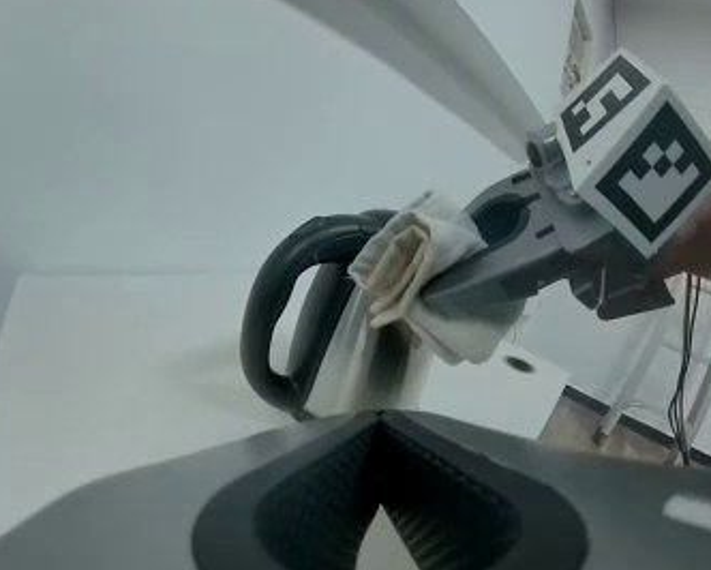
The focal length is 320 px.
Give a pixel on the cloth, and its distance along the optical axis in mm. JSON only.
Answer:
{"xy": [407, 279], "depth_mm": 208}

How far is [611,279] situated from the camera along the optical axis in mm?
159

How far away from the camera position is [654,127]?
0.330 ft

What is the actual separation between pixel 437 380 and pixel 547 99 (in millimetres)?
1175

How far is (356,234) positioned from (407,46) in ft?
2.325

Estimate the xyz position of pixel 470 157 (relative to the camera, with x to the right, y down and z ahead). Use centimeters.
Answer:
(40.4, -45.4, 105.1)

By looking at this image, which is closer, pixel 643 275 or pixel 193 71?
pixel 643 275

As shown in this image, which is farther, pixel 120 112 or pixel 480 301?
pixel 120 112

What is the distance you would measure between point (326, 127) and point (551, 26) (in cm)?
99.4

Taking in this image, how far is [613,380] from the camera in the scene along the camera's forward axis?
1.706m

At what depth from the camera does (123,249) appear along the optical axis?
483mm

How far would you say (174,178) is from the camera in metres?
0.494

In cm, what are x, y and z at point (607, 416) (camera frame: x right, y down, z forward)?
(148.1, 82.2, 155.2)

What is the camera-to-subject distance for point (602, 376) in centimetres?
175.0

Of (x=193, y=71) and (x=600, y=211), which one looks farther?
(x=193, y=71)

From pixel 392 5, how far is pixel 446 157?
48.6 cm

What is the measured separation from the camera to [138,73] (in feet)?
1.264

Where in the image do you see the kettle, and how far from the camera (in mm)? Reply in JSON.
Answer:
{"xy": [307, 343], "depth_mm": 296}

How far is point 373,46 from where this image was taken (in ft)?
2.040
